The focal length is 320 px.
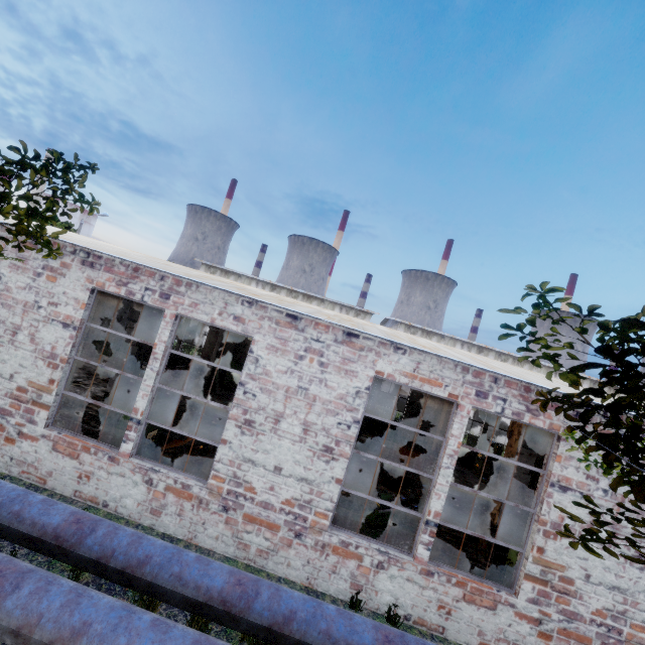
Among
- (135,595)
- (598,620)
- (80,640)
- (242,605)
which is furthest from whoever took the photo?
(598,620)

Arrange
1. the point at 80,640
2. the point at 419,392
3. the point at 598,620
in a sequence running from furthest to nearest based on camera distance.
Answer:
the point at 419,392 > the point at 598,620 > the point at 80,640

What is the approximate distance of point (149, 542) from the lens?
444cm

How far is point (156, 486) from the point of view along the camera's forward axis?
6559 millimetres

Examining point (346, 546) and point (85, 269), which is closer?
point (346, 546)

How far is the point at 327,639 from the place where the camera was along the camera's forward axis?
3.99 meters

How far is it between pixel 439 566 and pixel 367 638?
9.38 ft

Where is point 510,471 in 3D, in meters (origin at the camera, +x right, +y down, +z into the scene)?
(5.25, 4.15, 9.01)

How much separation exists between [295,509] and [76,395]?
5236 mm

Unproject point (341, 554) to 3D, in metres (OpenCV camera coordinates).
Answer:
(0.36, 4.50, 6.24)

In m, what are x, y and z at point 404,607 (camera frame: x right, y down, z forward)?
(1.56, 5.39, 6.11)

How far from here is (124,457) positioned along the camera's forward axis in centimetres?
664

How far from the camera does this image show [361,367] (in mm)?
6441

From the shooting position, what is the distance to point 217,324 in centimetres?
669

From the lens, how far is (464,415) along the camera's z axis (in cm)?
626

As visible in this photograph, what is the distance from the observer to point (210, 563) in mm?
4395

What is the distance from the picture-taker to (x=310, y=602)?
4.28m

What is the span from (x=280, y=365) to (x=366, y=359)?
5.69ft

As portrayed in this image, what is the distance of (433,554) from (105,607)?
7.89 meters

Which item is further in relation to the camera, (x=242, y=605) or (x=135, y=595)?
(x=135, y=595)

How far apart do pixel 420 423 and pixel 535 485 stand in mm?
6480

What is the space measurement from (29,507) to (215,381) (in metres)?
13.0

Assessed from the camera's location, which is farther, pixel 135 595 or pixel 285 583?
pixel 285 583
